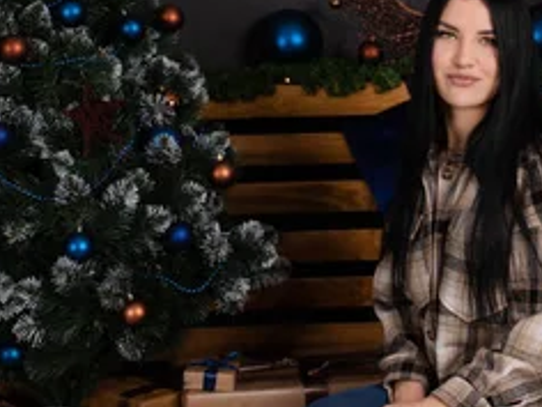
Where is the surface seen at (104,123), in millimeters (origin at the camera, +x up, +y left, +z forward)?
(182, 376, 3319)

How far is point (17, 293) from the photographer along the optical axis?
127 inches

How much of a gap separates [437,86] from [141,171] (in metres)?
0.85

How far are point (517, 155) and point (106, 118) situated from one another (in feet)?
3.59

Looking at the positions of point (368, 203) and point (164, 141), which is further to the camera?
point (368, 203)

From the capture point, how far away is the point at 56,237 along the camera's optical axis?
3294mm

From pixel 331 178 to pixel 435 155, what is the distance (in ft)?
3.98

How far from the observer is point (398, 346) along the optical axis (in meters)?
2.76

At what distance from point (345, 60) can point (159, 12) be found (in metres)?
0.69

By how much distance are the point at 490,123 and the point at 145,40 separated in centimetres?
109

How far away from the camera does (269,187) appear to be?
395cm

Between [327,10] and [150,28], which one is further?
[327,10]

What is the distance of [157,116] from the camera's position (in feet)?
11.1

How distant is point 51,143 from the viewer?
3.26 metres

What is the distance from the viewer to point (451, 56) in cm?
266

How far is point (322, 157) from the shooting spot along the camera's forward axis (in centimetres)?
393

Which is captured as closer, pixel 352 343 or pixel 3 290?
pixel 3 290

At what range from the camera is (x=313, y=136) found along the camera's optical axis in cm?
393

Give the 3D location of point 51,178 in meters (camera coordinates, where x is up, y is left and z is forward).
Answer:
(0.06, 0.49, 3.27)

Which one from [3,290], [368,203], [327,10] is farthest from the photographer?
[327,10]

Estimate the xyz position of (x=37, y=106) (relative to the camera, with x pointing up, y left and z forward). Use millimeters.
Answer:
(215, 518, 3269)

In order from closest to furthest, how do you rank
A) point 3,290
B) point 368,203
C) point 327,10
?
point 3,290 < point 368,203 < point 327,10

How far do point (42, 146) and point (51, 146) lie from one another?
28 millimetres
